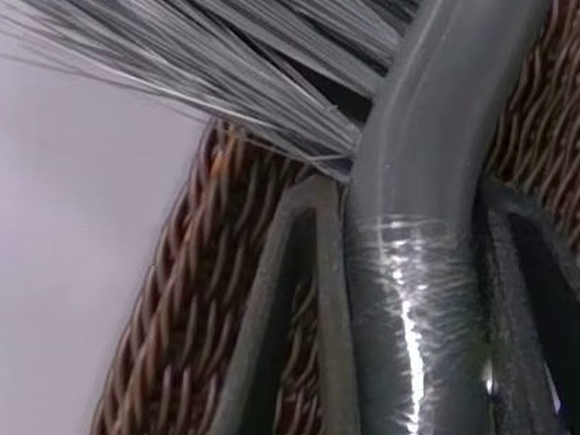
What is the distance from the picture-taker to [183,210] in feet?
0.810

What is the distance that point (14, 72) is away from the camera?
0.208 meters

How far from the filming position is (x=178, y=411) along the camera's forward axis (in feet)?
0.823

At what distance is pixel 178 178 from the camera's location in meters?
0.248

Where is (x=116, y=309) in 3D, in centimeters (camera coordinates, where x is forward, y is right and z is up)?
(24.7, -4.7, -2.5)

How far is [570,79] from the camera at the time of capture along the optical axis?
0.937 feet

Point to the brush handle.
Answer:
(422, 346)

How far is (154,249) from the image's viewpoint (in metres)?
0.250

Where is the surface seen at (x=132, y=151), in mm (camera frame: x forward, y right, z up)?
(236, -40, 17)

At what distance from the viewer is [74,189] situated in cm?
22.7

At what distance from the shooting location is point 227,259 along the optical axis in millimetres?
247
